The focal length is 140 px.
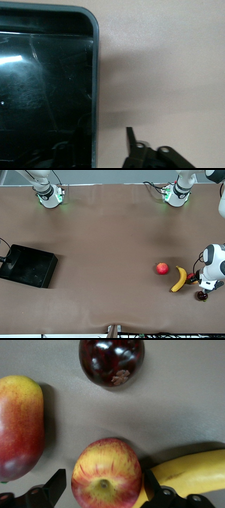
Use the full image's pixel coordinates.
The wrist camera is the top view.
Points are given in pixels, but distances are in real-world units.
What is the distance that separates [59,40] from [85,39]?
0.033 meters

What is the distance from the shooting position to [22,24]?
0.469 ft

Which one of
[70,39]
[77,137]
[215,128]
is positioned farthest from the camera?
[215,128]

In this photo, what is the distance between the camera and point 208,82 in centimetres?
19.8

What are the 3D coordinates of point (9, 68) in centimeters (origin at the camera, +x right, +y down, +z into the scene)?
(-14.3, -2.3, 18.5)

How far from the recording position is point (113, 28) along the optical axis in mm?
182

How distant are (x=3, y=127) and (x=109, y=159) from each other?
0.177 m

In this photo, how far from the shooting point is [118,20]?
179 millimetres

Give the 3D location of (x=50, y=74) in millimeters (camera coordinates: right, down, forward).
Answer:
(-87, -14, 187)

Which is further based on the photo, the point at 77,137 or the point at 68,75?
the point at 68,75

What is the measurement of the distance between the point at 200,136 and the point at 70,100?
0.709 ft

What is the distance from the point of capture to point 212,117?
213 mm

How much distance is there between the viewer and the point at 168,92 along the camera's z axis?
203 millimetres

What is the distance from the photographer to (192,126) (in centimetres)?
21.7

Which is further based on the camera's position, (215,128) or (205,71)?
(215,128)

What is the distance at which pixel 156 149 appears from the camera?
0.758ft

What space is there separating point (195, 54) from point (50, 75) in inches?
8.00
